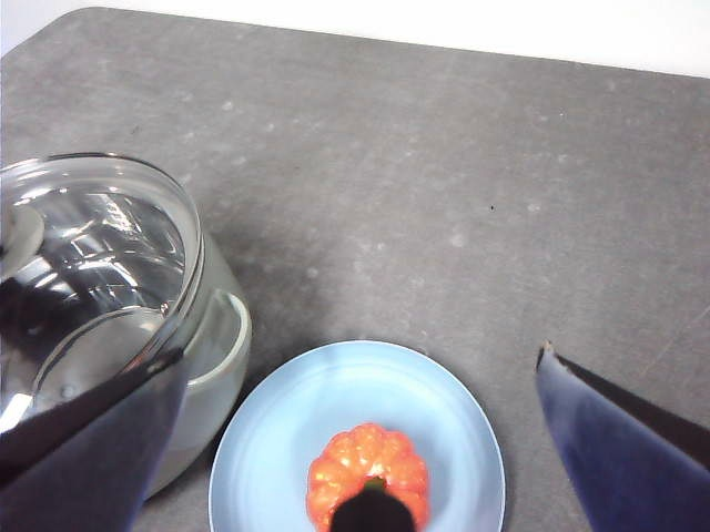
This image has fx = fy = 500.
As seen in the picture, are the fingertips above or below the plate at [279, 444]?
above
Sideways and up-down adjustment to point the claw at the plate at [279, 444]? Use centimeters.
6.3 centimetres left / 19.1 centimetres down
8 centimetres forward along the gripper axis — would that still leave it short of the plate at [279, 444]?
yes
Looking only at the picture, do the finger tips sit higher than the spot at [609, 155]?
no
